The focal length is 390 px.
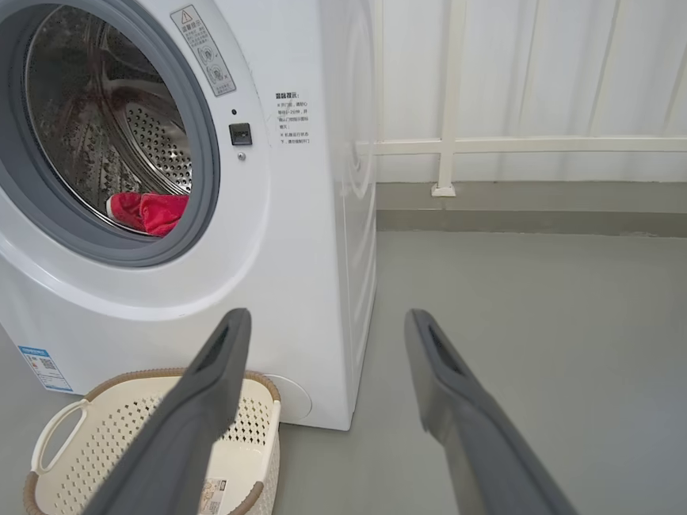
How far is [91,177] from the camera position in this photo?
0.726 m

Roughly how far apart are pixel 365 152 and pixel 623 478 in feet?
1.966

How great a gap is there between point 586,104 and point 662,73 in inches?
7.67

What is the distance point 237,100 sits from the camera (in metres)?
0.388

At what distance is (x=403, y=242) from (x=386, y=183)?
0.324 metres

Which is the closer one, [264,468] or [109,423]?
[264,468]

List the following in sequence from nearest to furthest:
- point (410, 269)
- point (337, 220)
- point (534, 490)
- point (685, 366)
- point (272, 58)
point (534, 490), point (272, 58), point (337, 220), point (685, 366), point (410, 269)

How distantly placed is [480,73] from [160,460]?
1374 millimetres

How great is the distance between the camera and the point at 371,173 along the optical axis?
73.7 centimetres

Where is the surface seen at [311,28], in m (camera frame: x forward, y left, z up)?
(0.335, 0.027, 0.189)

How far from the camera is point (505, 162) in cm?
137.8

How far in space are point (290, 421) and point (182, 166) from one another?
56.6cm

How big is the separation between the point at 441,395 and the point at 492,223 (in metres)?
1.210

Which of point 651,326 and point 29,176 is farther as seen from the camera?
point 651,326

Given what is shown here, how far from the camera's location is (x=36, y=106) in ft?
1.785

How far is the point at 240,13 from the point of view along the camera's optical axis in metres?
0.335

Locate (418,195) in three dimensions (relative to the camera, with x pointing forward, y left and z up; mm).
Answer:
(1329, -244, 202)

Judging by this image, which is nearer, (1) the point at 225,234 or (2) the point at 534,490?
(2) the point at 534,490

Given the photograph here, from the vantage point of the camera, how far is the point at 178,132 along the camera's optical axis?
2.558 ft

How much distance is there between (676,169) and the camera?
1.278 metres

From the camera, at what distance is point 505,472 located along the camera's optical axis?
0.208 ft

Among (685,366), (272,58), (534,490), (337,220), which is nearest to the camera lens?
(534,490)

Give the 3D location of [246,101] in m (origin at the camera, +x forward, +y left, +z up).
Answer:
(0.386, 0.095, 0.152)
